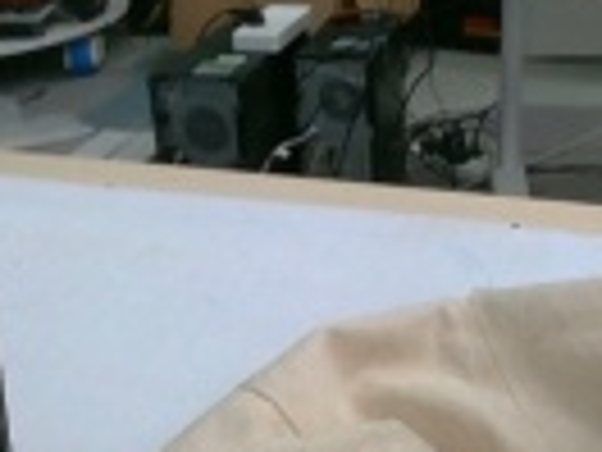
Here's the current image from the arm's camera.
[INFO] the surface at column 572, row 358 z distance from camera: 28.0 cm
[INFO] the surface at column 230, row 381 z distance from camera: 33.4 cm
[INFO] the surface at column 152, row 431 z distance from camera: 30.9 cm
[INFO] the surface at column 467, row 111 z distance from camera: 248.1 cm
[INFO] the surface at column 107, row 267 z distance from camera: 41.3 cm
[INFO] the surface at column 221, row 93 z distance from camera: 165.7 cm
